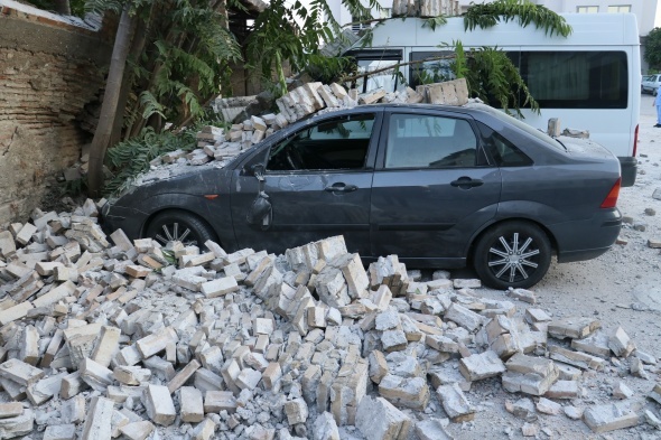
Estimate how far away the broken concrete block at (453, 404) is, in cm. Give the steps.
Edges: (442, 384), (467, 421)
Actual size ≈ 24.8 cm
Size in the image = √((467 - 442)² + (421 - 384)²) = 45 px
Focal length ≈ 630 px
Distance from the camera = focal length × actual size / size in the image = 630 × 24.8 / 45 = 347.2 cm
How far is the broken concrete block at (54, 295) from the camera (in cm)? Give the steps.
Edges: (34, 307), (74, 284)
Actual size ≈ 34.9 cm
Size in the image = √((74 - 34)² + (307 - 284)²) = 46 px
Distance from the camera = focal length × actual size / size in the image = 630 × 34.9 / 46 = 478.0 cm
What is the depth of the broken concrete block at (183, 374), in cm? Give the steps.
Edges: (169, 390), (198, 361)
Actual size ≈ 24.4 cm
Size in the image = √((198 - 169)² + (390 - 361)²) = 41 px
Distance from the camera = focal length × actual size / size in the image = 630 × 24.4 / 41 = 374.9 cm
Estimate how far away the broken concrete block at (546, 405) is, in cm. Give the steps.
Edges: (535, 403), (560, 409)
Actual size ≈ 14.7 cm
Size in the image = √((560 - 535)² + (409 - 403)²) = 26 px
Distance from the camera = focal length × actual size / size in the image = 630 × 14.7 / 26 = 356.2 cm
